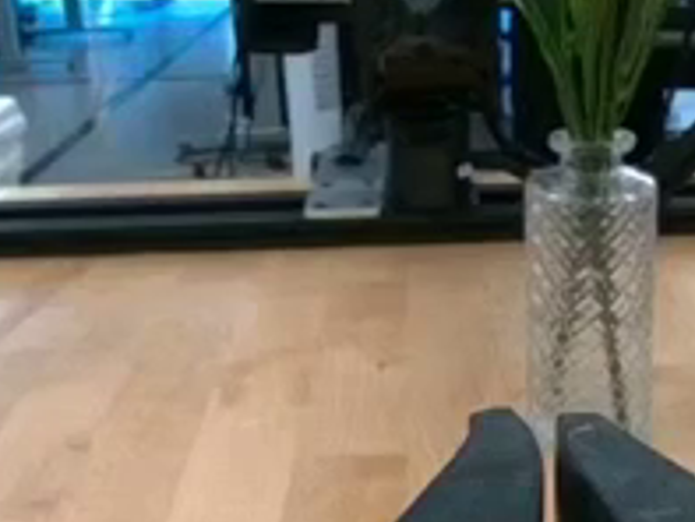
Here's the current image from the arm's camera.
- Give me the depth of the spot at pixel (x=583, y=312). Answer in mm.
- 465 mm
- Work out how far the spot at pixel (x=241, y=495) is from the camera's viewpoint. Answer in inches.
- 18.5 in
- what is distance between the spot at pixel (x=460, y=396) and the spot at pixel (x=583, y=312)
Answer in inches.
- 3.9 in
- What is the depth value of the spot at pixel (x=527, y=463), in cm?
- 9.1 cm
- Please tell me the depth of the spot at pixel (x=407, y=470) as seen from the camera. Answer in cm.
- 47.9 cm
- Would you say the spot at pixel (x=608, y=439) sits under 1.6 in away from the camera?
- no
